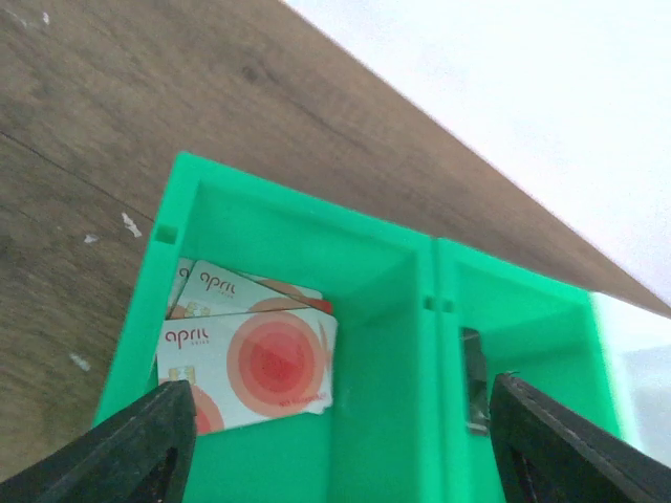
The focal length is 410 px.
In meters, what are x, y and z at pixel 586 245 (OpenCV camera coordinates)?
(0.251, -0.010, 0.414)

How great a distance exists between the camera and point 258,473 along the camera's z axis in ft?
0.638

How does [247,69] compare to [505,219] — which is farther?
[505,219]

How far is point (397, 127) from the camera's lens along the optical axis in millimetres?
343

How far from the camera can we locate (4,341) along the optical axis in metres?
0.170

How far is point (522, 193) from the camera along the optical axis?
394mm

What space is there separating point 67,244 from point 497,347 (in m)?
0.266

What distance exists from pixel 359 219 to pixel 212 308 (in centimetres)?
8.9

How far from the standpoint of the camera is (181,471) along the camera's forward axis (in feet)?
0.287

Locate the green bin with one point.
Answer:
(388, 314)

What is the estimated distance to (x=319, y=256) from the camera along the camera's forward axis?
0.202 metres

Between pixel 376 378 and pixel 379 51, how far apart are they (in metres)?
0.275

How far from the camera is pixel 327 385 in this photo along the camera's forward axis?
0.223 metres

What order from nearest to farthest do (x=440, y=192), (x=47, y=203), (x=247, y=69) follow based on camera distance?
(x=47, y=203) < (x=247, y=69) < (x=440, y=192)

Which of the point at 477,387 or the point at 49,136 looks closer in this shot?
the point at 49,136

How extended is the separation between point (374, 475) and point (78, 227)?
0.592 feet

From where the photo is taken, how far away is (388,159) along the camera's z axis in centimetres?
32.2

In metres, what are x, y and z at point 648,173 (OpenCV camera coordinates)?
(0.262, -0.069, 0.344)
